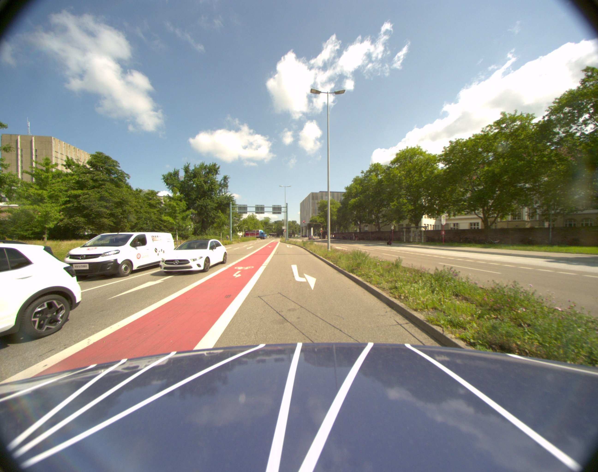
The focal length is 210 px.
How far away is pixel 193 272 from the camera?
8470mm

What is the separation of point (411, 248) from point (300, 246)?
1275cm

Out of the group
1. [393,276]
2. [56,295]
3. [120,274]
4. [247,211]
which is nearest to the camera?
[56,295]

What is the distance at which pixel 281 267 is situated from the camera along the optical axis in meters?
10.7

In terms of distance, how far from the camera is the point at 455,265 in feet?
35.0

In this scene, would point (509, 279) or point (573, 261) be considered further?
point (573, 261)

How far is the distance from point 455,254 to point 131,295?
20.3 metres

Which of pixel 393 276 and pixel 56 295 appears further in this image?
pixel 393 276

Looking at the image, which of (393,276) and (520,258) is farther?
(520,258)

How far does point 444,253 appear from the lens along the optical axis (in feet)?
57.7

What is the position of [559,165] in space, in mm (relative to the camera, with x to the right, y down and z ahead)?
(32990, -9215, 26691)

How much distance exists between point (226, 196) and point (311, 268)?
44.3 meters

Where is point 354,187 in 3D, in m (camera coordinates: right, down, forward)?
(12.37, -11.57, 47.89)

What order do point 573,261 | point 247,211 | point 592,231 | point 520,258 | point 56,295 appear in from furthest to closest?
point 247,211 > point 592,231 > point 520,258 > point 573,261 > point 56,295

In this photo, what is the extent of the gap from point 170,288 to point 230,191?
5079 cm

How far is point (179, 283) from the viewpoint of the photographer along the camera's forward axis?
25.4 ft

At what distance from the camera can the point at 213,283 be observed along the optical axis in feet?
24.8

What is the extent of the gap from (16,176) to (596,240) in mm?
52719

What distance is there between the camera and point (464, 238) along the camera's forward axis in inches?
1307

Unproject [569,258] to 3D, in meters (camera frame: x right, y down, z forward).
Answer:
(15.33, 1.12, 11.96)

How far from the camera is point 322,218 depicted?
3022 inches

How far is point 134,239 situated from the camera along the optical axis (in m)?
9.36

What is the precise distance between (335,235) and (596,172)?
2168 inches
